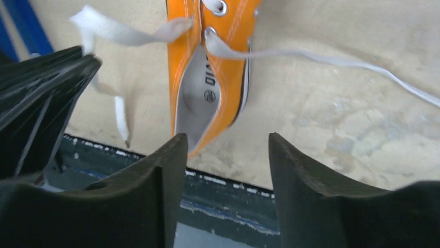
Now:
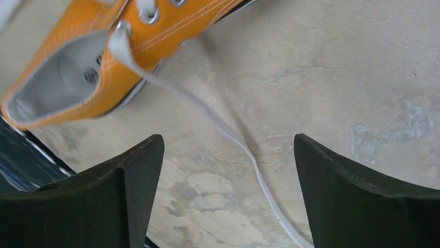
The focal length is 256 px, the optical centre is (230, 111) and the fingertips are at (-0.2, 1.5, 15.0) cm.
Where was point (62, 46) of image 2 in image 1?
[179, 88]
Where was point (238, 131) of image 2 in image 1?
[351, 57]
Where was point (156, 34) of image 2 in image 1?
[233, 19]
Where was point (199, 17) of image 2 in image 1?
out of view
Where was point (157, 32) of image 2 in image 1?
[233, 16]
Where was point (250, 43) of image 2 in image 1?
out of view
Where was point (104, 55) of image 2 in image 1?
[210, 61]
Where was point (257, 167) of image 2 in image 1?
[395, 76]
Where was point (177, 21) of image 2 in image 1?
out of view
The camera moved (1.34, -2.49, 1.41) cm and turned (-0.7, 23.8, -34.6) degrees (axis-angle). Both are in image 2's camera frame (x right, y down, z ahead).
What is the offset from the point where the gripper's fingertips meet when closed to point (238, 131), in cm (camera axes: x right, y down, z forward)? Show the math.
Match in image 1: (351, 57)
Lens distortion: small
With the camera's turn undone = (351, 57) rotated by (0.7, -23.8, 34.6) degrees = (251, 101)
Shift in y = 101 - 131 = -30 px
Pixels from centre = 101 - 111 = -10 px
Depth = (focal length × move down - pixels from centre × move ahead) / shift = (256 × (-2.49) - (-10) × 1.41) / (-30) = (-637.44 - (-14.1)) / (-30) = -623.34 / (-30) = 20.8 cm
Right of the camera = (x - centre x) × depth / focal length = (238 - 230) × 20.8 / 256 = 0.7 cm
Down from the camera = (y - centre y) × depth / focal length = (131 - 111) × 20.8 / 256 = 1.6 cm
Offset = (right, down, depth) - fingertips = (0.7, 1.6, 20.8) - (-0.2, 1.5, 15.0) = (0.9, 0.1, 5.8) cm
Is that point where the fingertips would close? no
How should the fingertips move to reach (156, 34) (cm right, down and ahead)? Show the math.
Match in image 1: (233, 19)
Lens distortion: small
With the camera's turn undone = (233, 19) rotated by (0.7, -23.8, 34.6) degrees = (185, -1)
Shift in y = -1 - 34 = -35 px
Pixels from centre = -1 - 111 = -112 px
Depth = (focal length × move down - pixels from centre × move ahead) / shift = (256 × (-2.49) - (-112) × 1.41) / (-35) = (-637.44 - (-157.92)) / (-35) = -479.52 / (-35) = 13.7 cm
Right of the camera = (x - centre x) × depth / focal length = (156 - 230) × 13.7 / 256 = -4.0 cm
Down from the camera = (y - centre y) × depth / focal length = (34 - 111) × 13.7 / 256 = -4.1 cm
Offset = (right, down, depth) - fingertips = (-4.0, -4.1, 13.7) - (-0.2, 1.5, 15.0) = (-3.8, -5.6, -1.3) cm
Is that point where the fingertips would close? no
